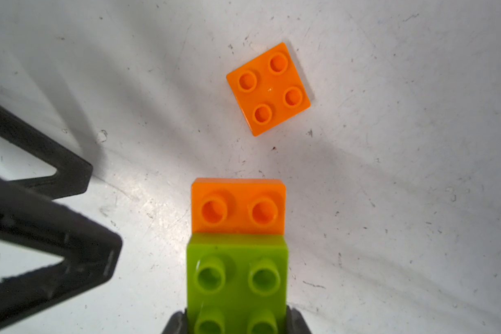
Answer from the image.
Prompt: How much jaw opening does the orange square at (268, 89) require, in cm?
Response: Maybe 3.2 centimeters.

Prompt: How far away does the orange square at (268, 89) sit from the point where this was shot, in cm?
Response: That's 13.4 centimeters.

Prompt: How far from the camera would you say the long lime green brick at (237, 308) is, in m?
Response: Looks like 0.084 meters.

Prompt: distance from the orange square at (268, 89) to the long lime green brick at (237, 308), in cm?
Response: Roughly 9.2 centimeters.

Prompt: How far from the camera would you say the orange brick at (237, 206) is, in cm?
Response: I'd say 9.2 centimeters.

